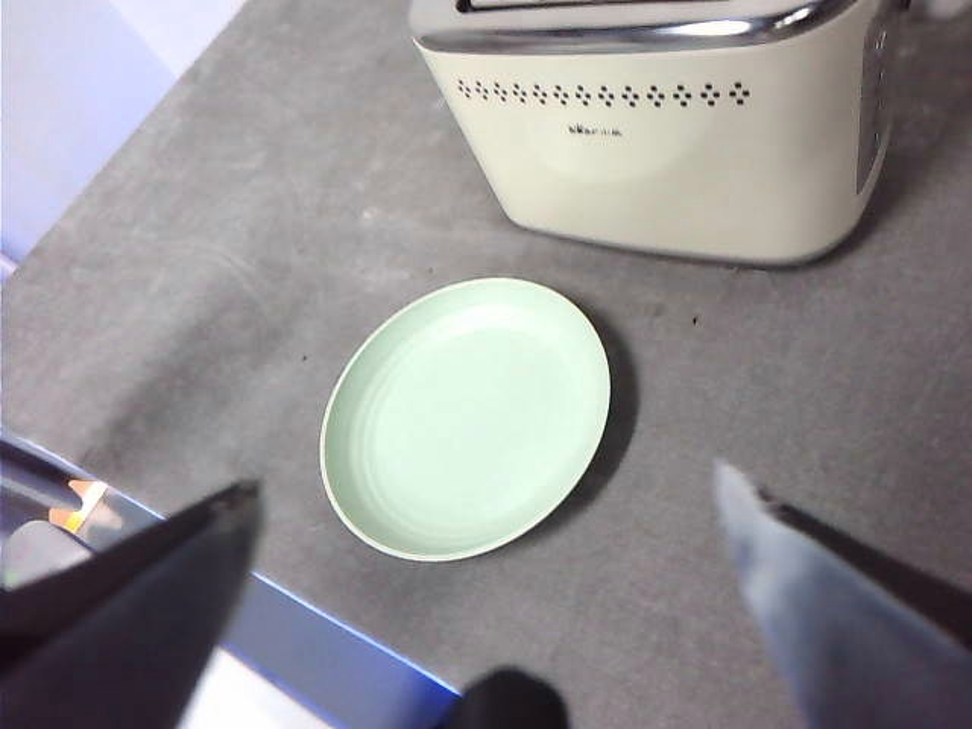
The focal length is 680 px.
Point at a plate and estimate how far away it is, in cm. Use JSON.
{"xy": [467, 410], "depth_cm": 45.0}
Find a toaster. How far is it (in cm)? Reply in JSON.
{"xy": [690, 128], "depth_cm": 34.2}
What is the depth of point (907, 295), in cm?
38.7
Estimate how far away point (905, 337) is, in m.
0.376
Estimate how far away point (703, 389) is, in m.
0.403
